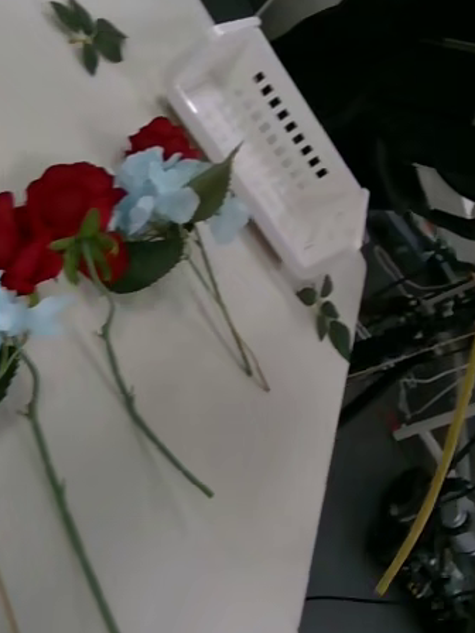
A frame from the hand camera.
The point at [235, 582] has a depth from the camera of 0.487 m.
Along the camera's viewing axis, the point at [330, 249] is 0.849 m out.
The camera is separated from the point at [91, 331] by 0.472 m.
When the point at [400, 411] and the point at [167, 503] are compared by camera distance, the farther is the point at [400, 411].
Measured from the camera, the point at [354, 431] sits behind the point at [229, 334] by 2.043 m.
